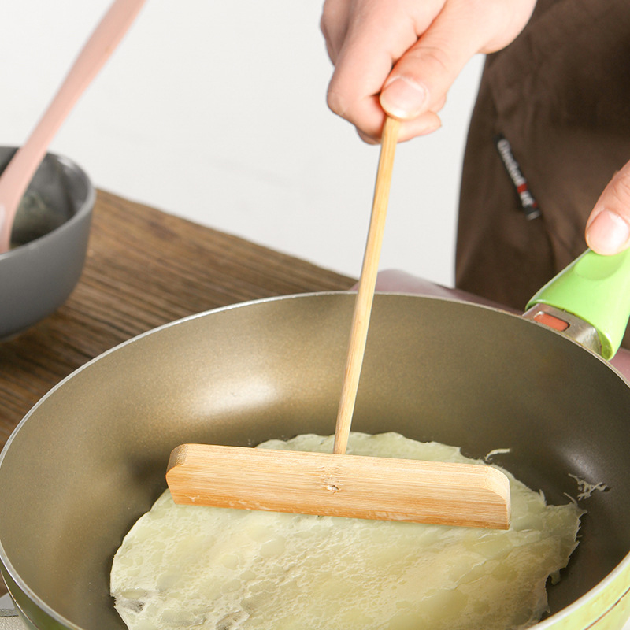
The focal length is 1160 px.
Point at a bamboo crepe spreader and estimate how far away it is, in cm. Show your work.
Position in the image: (336, 467)
Edge pixels: (302, 511), (399, 124)
Size in the image = √((399 - 302)² + (511 - 124)²) = 399 px
Physical size ≈ 14.3 cm
Depth = focal length × physical size / size in the image = 1160 × 14.3 / 399 = 41.6 cm
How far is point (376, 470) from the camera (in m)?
0.405
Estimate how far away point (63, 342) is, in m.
0.538
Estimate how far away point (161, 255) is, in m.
0.602
